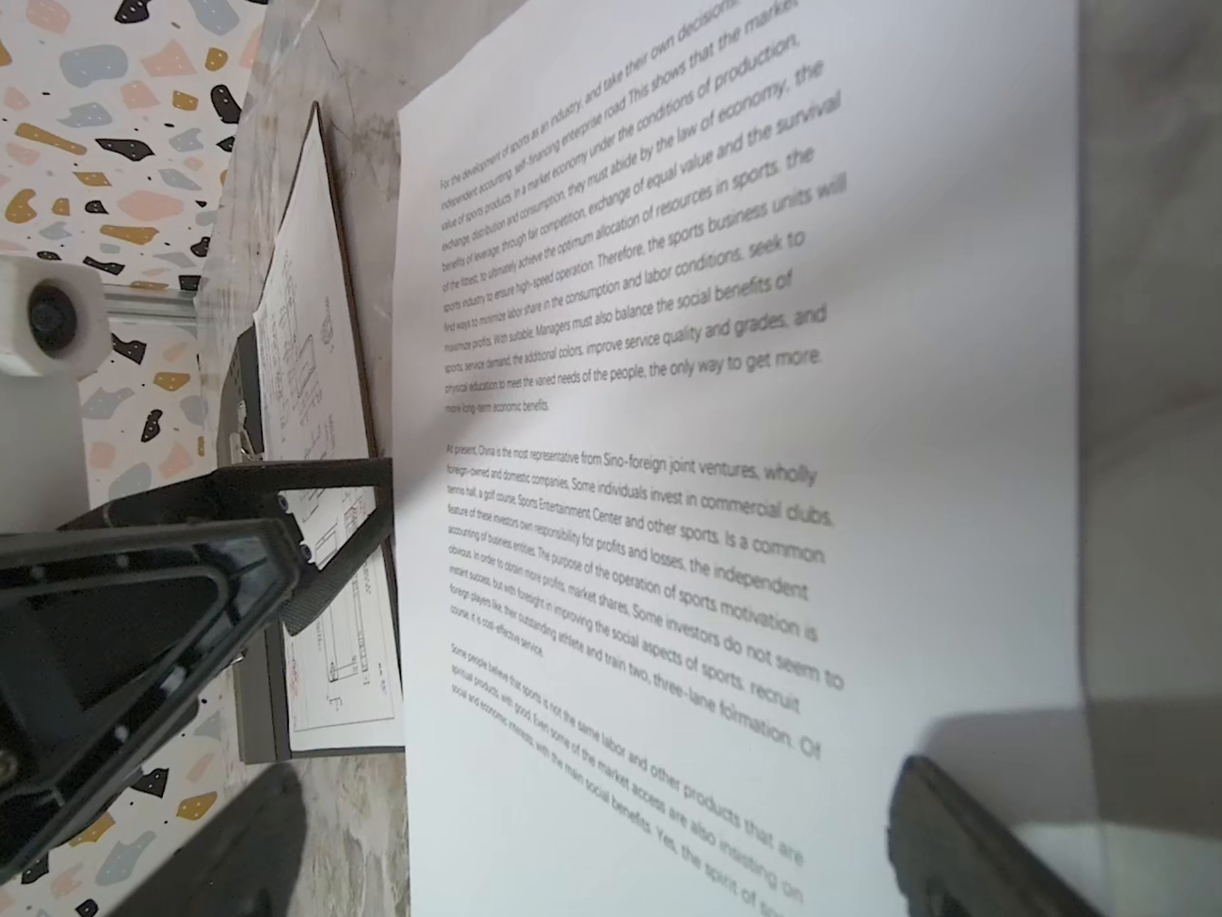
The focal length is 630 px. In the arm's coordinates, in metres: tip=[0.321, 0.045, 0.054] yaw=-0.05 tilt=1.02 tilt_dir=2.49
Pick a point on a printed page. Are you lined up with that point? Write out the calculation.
Printed page: pixel (734, 297)
Where the gripper would land if lowered vertically: (760, 724)
Offset right in the image ≈ -0.003 m
Offset up in the image ≈ 0.075 m
Image right, in the arm's axes = (cos(yaw), sin(yaw)) = (cos(-0.05), sin(-0.05)) = (0.999, -0.050)
Image up, in the arm's axes = (-sin(yaw), cos(yaw)) = (0.050, 0.999)
Move = offset right × image right + offset up × image up = -0.003 × (0.999, -0.050) + 0.075 × (0.050, 0.999) = (0.001, 0.075) m
Target = tip + move = (0.321, 0.045) + (0.001, 0.075) = (0.322, 0.120) m
Length of the move = √(0.001² + 0.075²) = 0.075 m
Lined up (within 0.02 m)? 0.075 ≥ 0.02, so no
